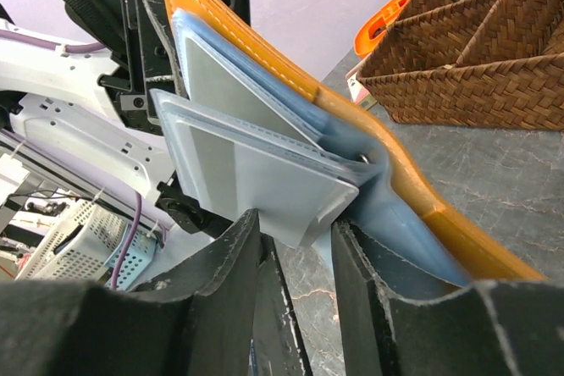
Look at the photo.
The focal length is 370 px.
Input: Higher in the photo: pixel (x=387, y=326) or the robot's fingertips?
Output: The robot's fingertips.
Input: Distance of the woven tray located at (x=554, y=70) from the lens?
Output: 24.0 cm.
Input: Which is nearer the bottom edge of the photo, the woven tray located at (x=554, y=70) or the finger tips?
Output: The finger tips.
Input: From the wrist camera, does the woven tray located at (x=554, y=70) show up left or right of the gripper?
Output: Right.
